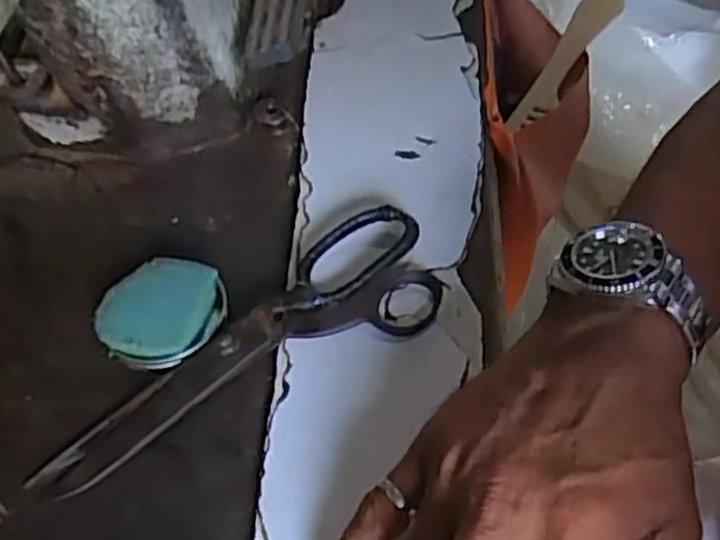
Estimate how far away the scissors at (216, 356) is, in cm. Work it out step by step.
Edge pixels: (22, 488), (441, 285)
True size parallel to the image plane ≈ 20.8 cm
Apparent size = √((441 − 22)² + (488 − 285)²) = 466 px
Focal length ≈ 770 px
Depth = focal length × true size / apparent size = 770 × 20.8 / 466 = 34.4 cm
